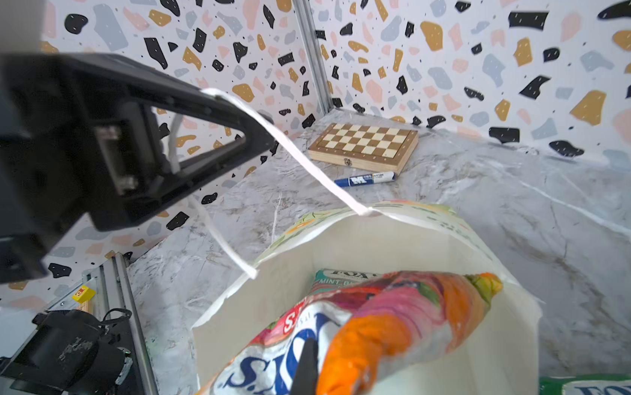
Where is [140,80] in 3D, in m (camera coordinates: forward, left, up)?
(0.098, 0.067, 0.041)

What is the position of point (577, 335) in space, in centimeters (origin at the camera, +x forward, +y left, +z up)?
(27.3, -29.4, -14.5)

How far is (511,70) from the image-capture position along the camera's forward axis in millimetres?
458

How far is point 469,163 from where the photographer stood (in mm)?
499

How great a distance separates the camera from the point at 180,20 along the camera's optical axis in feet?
1.87

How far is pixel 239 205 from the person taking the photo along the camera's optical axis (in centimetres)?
61.7

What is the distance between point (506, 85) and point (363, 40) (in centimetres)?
34.1

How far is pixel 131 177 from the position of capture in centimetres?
11.1

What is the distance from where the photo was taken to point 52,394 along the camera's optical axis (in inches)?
12.47

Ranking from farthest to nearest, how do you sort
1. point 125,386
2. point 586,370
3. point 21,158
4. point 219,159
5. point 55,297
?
point 55,297 → point 125,386 → point 586,370 → point 219,159 → point 21,158

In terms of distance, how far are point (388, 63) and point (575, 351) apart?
0.60m

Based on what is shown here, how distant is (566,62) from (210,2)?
70.1 cm

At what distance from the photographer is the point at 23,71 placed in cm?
7.3

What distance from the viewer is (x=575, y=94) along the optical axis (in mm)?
414

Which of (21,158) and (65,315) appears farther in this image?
(65,315)

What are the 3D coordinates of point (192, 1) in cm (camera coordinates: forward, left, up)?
(57.3, 27.1, 40.2)

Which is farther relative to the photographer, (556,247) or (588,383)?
(556,247)

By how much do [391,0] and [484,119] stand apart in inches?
12.02

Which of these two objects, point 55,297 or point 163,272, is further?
point 55,297

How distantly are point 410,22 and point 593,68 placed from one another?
31.7 centimetres

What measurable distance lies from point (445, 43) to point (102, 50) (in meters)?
0.68

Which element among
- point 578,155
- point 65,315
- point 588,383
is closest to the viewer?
point 588,383

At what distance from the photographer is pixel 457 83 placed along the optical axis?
540mm
